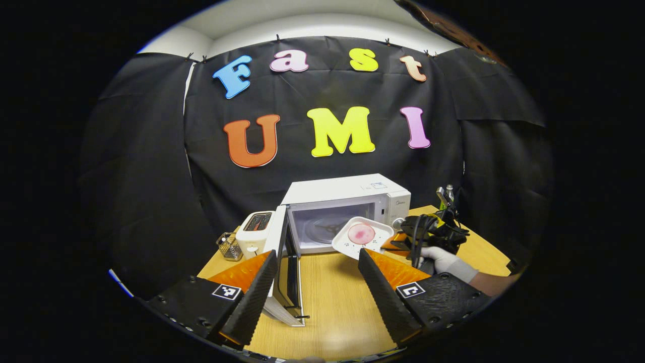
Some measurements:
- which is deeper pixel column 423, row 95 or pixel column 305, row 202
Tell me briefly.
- pixel column 423, row 95
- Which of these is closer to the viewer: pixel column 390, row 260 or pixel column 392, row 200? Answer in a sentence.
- Pixel column 390, row 260 is closest.
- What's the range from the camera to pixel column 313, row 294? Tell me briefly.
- 34.0 cm from the camera.
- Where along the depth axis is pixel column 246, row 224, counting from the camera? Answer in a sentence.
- The camera is 48.4 cm from pixel column 246, row 224.
